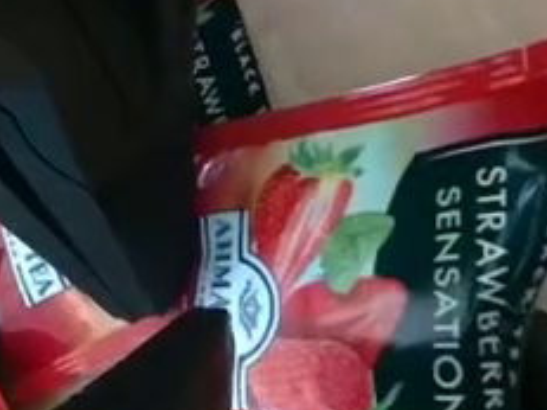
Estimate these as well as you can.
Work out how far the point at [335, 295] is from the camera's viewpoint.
About 11.3 centimeters.
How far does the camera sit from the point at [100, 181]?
About 12.1 centimeters.
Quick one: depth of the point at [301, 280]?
Its depth is about 11.6 centimeters.
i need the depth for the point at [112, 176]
Around 12.2 centimeters.
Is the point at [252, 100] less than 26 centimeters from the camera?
yes
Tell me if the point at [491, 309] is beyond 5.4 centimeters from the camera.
yes
